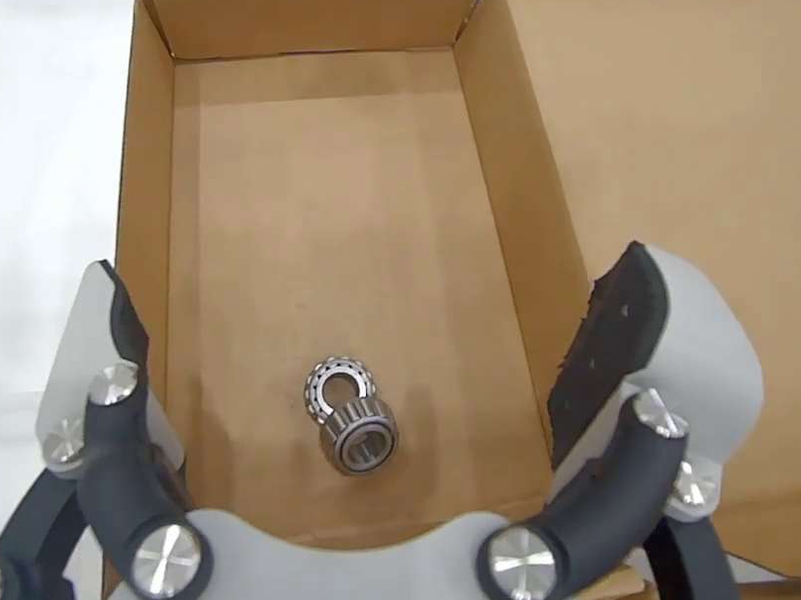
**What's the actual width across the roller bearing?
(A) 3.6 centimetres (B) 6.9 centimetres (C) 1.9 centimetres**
(A) 3.6 centimetres

